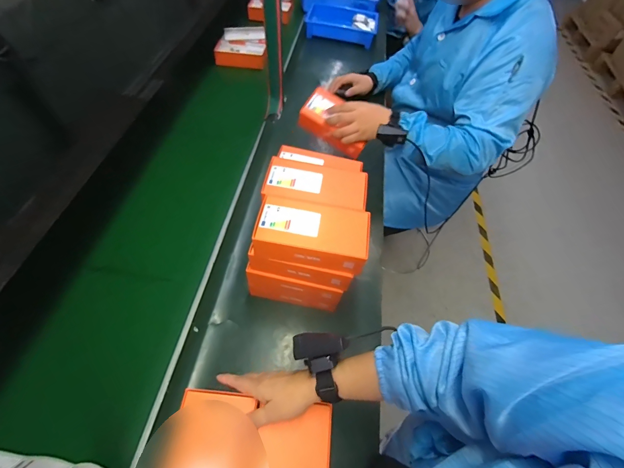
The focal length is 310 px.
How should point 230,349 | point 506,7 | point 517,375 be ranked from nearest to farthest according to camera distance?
point 517,375 → point 230,349 → point 506,7

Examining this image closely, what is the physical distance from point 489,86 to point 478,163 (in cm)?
17.3

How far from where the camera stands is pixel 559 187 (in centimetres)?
189.8

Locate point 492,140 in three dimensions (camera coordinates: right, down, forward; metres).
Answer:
(0.422, -0.219, 0.734)

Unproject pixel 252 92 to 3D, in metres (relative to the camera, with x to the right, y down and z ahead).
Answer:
(-0.213, -0.505, 1.118)

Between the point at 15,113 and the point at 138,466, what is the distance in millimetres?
1293

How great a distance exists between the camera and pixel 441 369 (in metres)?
0.328

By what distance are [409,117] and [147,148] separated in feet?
2.418

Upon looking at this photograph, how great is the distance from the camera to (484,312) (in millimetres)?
1499

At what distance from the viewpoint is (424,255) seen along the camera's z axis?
5.319 feet

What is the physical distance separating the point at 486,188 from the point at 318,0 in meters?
1.382

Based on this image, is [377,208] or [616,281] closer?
[377,208]

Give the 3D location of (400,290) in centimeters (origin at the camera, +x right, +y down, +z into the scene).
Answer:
(43.5, 27.8, 153.1)

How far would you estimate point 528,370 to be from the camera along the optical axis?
238 millimetres

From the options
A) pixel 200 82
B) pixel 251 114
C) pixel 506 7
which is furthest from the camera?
pixel 200 82

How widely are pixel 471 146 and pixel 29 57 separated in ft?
5.385

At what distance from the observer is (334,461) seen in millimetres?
545

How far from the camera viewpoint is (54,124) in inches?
48.36

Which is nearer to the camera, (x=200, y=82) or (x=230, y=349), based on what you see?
(x=230, y=349)

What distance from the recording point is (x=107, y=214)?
798mm

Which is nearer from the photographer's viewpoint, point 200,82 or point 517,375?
point 517,375

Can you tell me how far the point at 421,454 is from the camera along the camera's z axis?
41.5cm

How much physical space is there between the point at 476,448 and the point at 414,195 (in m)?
0.827
